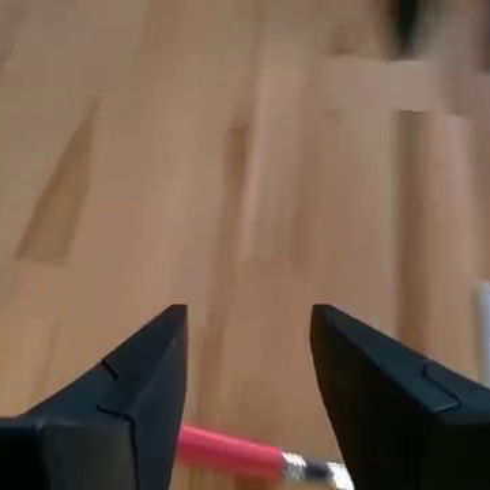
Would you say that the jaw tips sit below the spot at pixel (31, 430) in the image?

No.

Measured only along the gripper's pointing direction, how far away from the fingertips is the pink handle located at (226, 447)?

6.0 centimetres.

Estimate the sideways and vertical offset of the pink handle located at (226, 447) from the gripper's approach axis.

Left: 0.5 centimetres and down: 10.1 centimetres.

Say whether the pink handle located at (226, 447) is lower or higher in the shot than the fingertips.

Lower.

